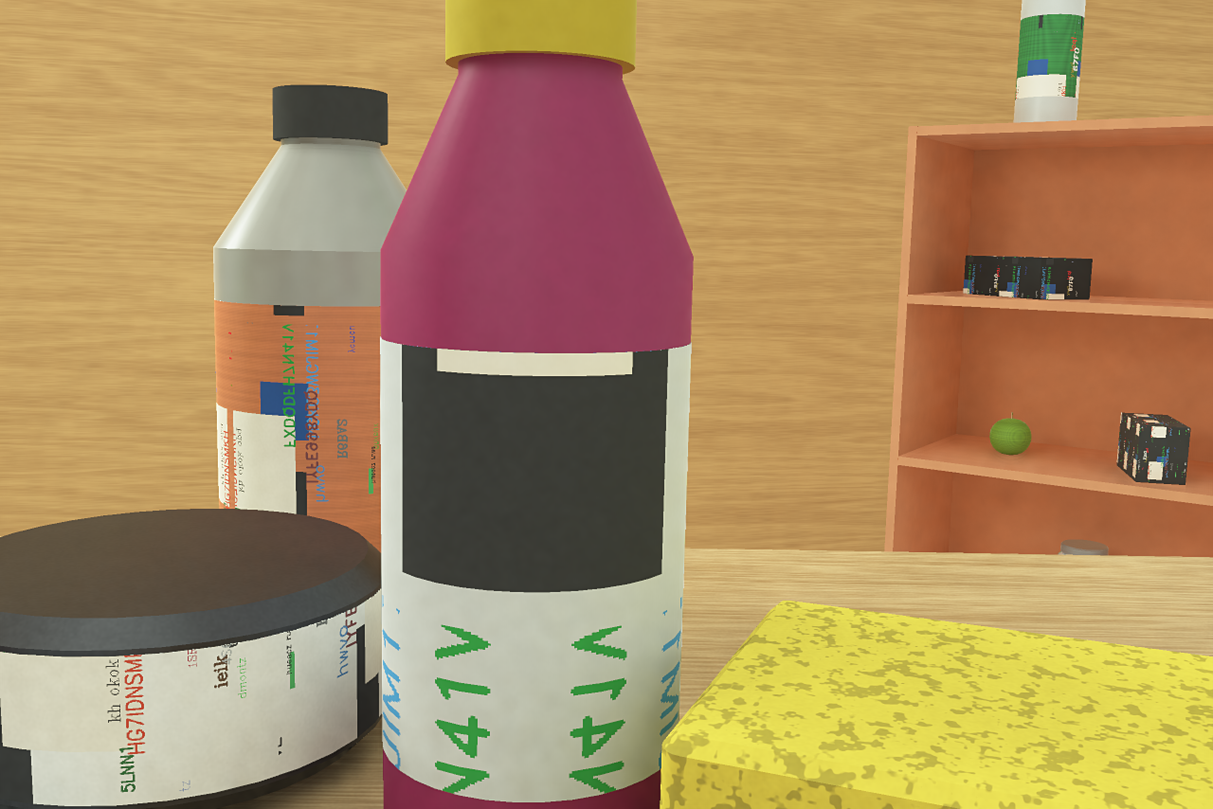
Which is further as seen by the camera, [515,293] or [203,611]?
[203,611]

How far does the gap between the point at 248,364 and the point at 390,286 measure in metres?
0.131

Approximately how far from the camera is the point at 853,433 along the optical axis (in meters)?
2.730

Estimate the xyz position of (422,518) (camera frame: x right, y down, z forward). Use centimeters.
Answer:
(-2.8, 1.7, 17.4)

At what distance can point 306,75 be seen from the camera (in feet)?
7.857

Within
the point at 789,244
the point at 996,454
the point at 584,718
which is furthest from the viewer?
the point at 789,244

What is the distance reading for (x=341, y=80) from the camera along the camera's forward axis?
2409mm

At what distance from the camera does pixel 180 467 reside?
2.459 metres

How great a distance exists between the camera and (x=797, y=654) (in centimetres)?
17.9

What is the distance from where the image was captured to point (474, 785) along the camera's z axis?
175 millimetres

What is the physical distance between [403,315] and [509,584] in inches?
1.69

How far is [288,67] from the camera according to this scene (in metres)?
2.386

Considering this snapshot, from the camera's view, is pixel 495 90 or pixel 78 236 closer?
pixel 495 90

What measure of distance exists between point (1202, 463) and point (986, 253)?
0.485m

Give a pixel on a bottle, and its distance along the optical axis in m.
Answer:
[534,428], 0.167 m

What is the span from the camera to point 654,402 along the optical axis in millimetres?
174

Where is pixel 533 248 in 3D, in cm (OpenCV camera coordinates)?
(-1.0, -2.2, 16.4)

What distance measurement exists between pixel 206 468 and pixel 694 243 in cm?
116.6
